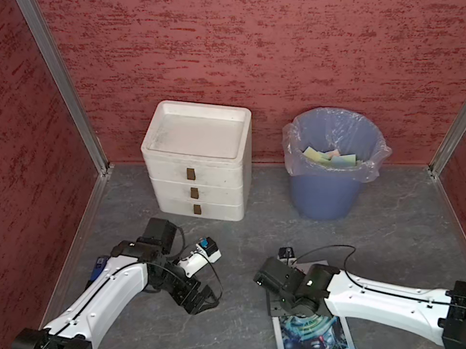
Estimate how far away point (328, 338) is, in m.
0.855
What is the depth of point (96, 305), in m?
0.490
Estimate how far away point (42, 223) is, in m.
0.925
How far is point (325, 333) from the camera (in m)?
0.857
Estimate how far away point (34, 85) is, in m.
0.894
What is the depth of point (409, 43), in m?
0.927
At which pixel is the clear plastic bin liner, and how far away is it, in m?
(324, 141), 1.063 m
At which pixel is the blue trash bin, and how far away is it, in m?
(325, 193), 0.983 m
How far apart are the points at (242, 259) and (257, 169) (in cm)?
36.1
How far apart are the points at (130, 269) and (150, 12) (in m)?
0.651
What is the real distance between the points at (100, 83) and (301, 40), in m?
0.586
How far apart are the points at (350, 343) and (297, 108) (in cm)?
67.9
